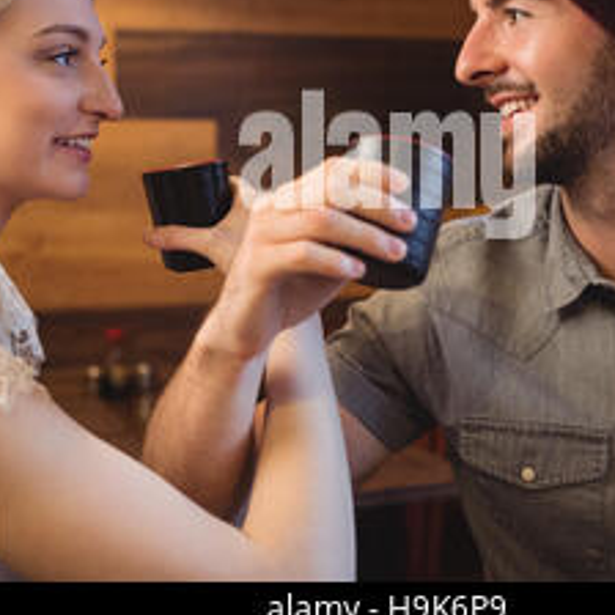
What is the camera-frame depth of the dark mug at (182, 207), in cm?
79.3
